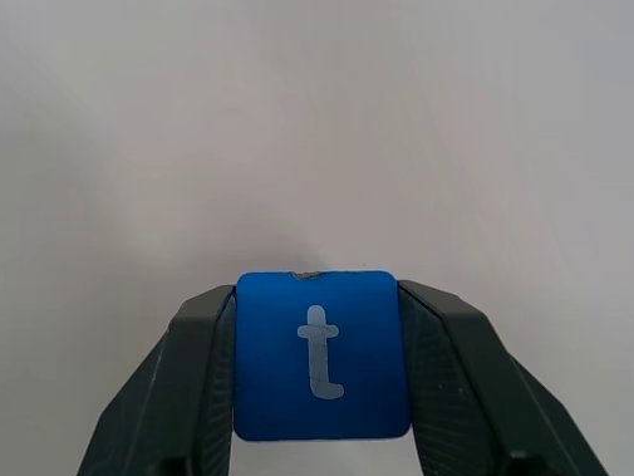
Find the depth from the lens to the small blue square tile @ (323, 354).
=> The small blue square tile @ (323, 354) sits about 8.9 cm away.
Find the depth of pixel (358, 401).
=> Pixel (358, 401) sits about 8.6 cm away.
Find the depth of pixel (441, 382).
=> Pixel (441, 382) sits about 7.1 cm away.
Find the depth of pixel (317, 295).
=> Pixel (317, 295) sits about 9.3 cm away.
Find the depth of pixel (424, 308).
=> Pixel (424, 308) sits about 7.9 cm away.
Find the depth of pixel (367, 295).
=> Pixel (367, 295) sits about 9.3 cm away.
